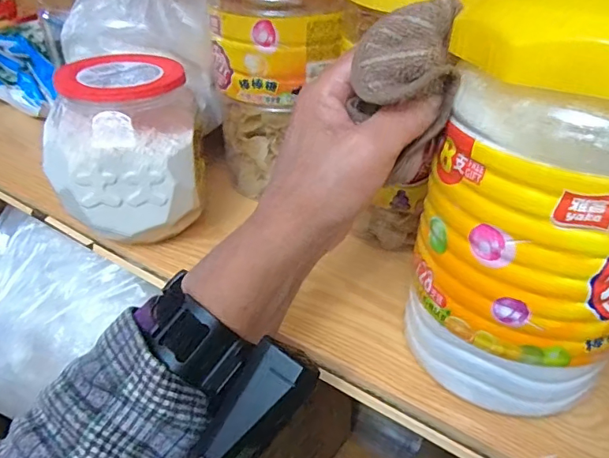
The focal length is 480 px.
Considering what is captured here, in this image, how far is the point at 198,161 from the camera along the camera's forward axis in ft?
1.52

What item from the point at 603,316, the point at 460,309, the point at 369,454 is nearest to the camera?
the point at 603,316

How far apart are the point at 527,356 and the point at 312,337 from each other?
0.15 m

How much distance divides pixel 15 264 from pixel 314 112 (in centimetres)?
42.2

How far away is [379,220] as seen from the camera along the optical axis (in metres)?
0.46

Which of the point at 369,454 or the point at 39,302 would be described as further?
the point at 369,454

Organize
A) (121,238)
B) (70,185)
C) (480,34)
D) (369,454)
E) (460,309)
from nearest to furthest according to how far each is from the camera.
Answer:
(480,34) → (460,309) → (70,185) → (121,238) → (369,454)

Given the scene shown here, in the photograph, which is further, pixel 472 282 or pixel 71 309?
pixel 71 309

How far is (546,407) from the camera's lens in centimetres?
30.9

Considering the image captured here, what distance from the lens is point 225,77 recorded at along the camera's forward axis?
1.513 feet

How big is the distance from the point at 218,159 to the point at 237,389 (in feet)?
1.20

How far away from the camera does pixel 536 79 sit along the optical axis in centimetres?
20.9

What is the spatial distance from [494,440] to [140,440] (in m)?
0.22

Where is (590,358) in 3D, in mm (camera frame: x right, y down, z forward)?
(167, 76, 282)

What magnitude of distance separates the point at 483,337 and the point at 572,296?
57mm

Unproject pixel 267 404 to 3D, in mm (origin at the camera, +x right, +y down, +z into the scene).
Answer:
(-19, 89, 243)

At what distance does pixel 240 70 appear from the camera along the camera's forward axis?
44.2cm

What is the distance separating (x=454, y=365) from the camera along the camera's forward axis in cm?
31.4

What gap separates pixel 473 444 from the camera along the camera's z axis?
1.032 feet

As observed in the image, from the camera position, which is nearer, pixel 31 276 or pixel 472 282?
pixel 472 282

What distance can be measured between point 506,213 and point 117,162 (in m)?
0.29

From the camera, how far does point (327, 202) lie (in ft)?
0.82

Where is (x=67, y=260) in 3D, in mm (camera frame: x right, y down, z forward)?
(-242, 33, 493)
